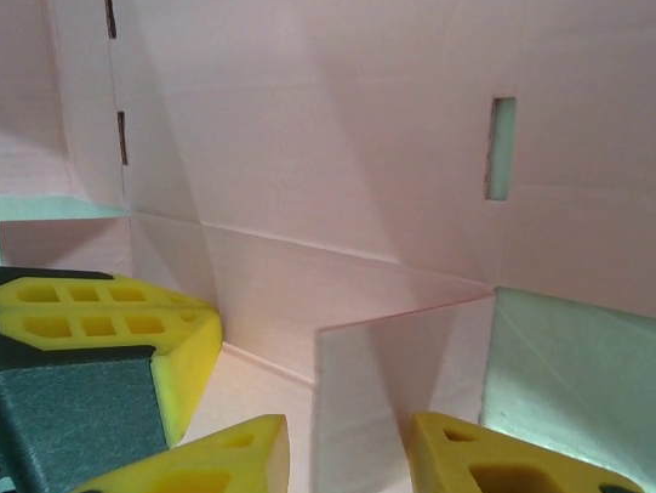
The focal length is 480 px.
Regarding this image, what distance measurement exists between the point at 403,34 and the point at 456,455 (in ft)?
0.28

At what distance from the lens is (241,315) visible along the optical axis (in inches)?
6.20

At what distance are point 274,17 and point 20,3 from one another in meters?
0.17

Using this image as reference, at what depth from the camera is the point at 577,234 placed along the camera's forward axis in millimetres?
89

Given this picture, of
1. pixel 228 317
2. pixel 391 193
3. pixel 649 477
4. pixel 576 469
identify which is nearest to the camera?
pixel 576 469

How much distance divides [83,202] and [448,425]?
19.7cm

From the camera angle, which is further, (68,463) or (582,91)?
(68,463)

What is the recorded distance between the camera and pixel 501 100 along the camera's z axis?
94 millimetres

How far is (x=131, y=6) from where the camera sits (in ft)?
0.56

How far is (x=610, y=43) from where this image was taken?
0.267 ft

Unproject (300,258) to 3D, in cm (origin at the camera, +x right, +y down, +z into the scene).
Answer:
(-0.8, 0.3, 13.6)

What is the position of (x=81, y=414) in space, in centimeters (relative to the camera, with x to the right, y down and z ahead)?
(-5.8, 4.0, 11.3)

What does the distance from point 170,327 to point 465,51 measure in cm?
10.5

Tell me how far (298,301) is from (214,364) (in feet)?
0.13

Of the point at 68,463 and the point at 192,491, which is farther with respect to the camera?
the point at 68,463

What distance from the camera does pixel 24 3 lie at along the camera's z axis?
8.78 inches

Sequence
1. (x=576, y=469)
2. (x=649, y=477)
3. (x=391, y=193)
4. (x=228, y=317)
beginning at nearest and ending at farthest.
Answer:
(x=576, y=469), (x=649, y=477), (x=391, y=193), (x=228, y=317)

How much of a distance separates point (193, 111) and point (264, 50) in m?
0.04

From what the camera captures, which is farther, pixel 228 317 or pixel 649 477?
pixel 228 317

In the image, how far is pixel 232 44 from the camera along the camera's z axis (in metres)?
0.14

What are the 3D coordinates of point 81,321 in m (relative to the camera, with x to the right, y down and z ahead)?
(-0.065, 0.020, 0.126)

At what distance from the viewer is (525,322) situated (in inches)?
3.85

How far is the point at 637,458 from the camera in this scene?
0.288 ft
